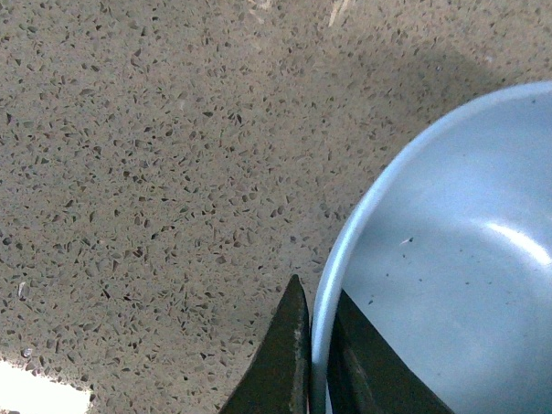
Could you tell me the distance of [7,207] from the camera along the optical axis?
0.410 feet

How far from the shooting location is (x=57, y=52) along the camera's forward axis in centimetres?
13.4

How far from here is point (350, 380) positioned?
65 millimetres

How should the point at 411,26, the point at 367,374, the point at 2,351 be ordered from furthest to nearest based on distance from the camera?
the point at 411,26, the point at 2,351, the point at 367,374

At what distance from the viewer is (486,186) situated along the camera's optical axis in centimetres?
11.9

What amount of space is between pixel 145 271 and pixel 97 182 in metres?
0.036

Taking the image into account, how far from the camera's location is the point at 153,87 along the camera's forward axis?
135mm

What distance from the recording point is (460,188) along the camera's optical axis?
0.387 ft

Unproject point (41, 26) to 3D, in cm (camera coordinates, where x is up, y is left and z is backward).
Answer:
(6.7, 8.7, -13.4)

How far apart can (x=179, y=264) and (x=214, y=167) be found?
0.037 m

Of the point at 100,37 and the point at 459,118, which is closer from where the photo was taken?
the point at 459,118

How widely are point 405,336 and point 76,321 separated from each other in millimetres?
113

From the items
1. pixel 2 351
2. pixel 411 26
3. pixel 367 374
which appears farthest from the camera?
pixel 411 26

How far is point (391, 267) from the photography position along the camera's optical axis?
12.3cm

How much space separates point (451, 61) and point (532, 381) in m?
0.124

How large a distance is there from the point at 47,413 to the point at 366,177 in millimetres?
136

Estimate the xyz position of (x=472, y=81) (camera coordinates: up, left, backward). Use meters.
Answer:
(0.051, -0.080, -0.149)

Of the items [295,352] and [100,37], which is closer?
[295,352]

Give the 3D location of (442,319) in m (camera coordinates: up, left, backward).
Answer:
(-0.040, -0.059, -0.128)

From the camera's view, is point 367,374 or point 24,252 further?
point 24,252

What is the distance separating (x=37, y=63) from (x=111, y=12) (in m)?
0.033

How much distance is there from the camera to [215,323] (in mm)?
126

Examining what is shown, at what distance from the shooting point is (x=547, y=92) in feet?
0.271
